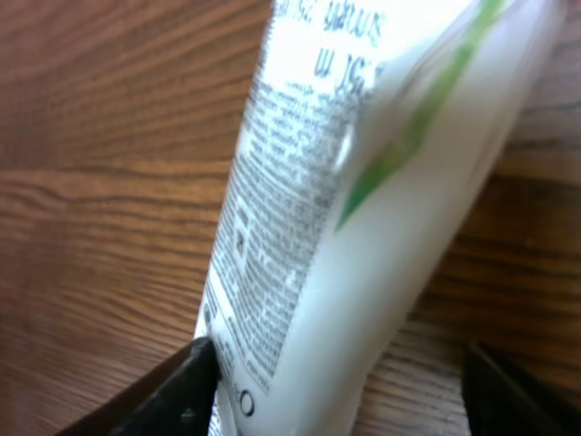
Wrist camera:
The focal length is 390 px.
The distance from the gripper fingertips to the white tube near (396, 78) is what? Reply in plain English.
Straight-line range from the fingertips to the white tube near (396, 78): 7 cm.
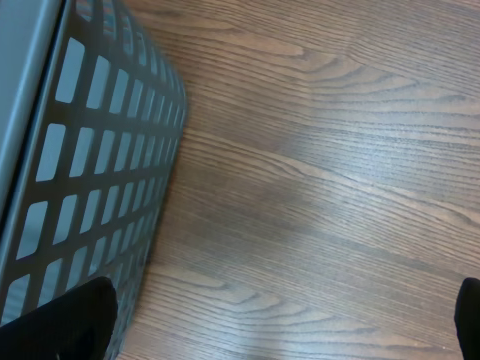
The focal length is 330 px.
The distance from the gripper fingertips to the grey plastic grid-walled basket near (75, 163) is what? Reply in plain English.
Straight-line range from the fingertips to the grey plastic grid-walled basket near (75, 163): 13 cm.
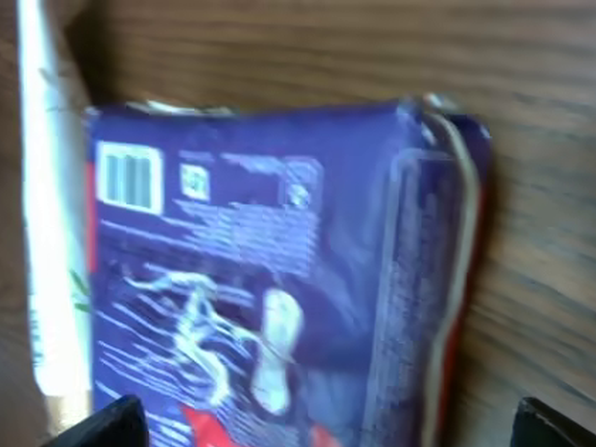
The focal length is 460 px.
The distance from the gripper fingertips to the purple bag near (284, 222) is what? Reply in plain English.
Straight-line range from the fingertips to the purple bag near (284, 222): 4 cm.
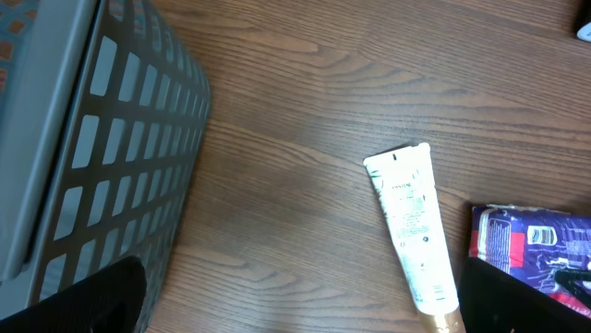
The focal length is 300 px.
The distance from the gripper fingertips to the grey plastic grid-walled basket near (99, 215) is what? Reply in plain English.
Straight-line range from the fingertips to the grey plastic grid-walled basket near (99, 215): 14 cm.
